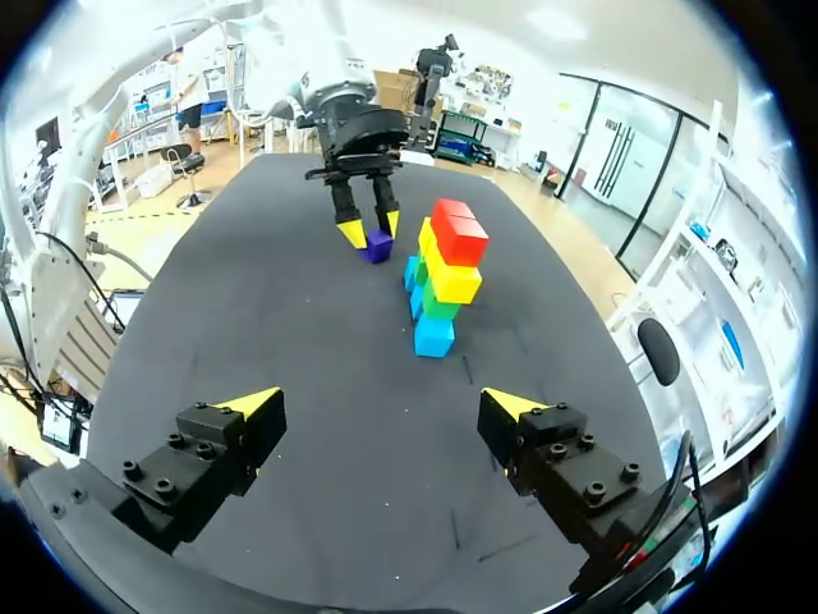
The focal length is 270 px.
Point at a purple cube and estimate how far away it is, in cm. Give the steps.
Position in the image: (378, 242)
Opposite edges: (376, 263), (380, 230)
Size in pixels = √((380 - 376)² + (263 - 230)²) = 33 px
Actual size ≈ 4.3 cm
Distance = focal length × actual size / size in pixels = 270 × 4.3 / 33 = 35.2 cm
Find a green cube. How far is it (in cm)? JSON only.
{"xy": [439, 310], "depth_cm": 23.4}
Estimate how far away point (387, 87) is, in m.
2.78
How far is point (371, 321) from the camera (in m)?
0.28
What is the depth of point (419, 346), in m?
0.25
